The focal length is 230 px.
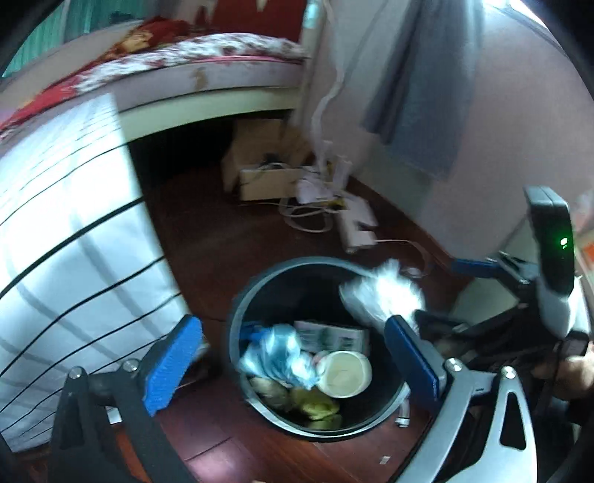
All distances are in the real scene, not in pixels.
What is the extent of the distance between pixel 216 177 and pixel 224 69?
42.4 cm

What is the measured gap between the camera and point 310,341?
378 millimetres

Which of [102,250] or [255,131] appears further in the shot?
[255,131]

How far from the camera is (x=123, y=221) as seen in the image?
0.267 feet

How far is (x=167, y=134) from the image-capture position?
0.73 metres

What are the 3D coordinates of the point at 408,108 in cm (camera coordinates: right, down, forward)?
(28.3, -34.8, 40.9)

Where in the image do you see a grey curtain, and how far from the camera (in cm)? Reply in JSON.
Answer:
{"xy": [420, 93], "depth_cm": 36.6}

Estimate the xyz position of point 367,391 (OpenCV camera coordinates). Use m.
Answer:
(0.120, 0.213, 0.291)

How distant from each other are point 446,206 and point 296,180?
516 mm

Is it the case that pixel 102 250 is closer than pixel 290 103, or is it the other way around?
pixel 102 250

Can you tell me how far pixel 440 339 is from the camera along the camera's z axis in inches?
5.02

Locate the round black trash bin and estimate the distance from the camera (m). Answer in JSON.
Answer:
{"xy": [238, 316], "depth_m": 0.252}

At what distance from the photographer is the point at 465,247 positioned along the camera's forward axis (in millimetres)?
590

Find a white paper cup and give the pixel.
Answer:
(345, 373)

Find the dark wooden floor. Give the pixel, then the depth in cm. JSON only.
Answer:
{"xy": [230, 238], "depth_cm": 64.0}

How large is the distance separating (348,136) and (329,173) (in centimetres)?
16.4

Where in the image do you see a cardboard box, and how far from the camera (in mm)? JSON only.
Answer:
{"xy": [264, 178], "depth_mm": 704}

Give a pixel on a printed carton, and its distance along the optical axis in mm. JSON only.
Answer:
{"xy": [330, 334], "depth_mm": 351}

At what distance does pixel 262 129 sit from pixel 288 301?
737 millimetres

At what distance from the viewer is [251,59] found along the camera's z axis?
0.53m

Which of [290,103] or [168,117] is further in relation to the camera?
[290,103]

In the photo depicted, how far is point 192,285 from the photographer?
1.724ft

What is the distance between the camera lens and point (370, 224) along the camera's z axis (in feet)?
2.40
